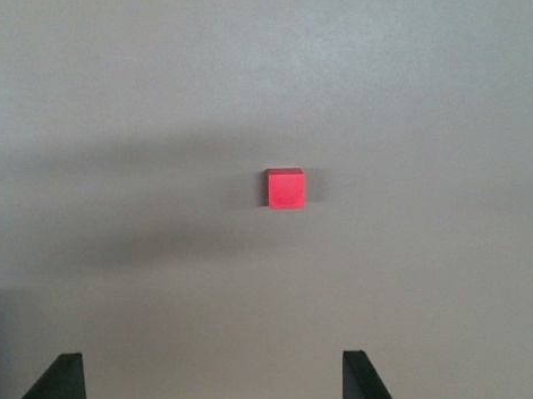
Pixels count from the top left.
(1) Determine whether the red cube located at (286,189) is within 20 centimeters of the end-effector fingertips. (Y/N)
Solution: N.
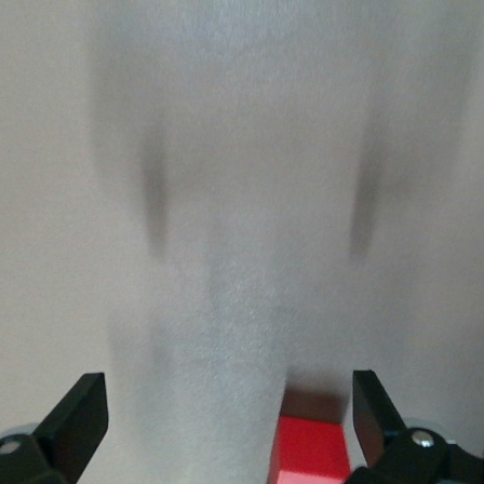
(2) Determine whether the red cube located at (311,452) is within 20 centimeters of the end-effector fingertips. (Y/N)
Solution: Y.
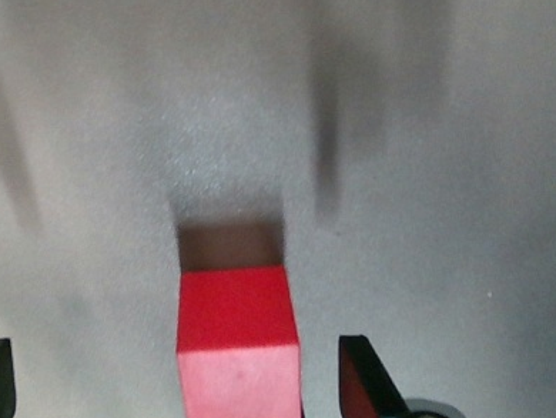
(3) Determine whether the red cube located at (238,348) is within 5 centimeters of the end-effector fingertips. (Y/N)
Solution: Y.
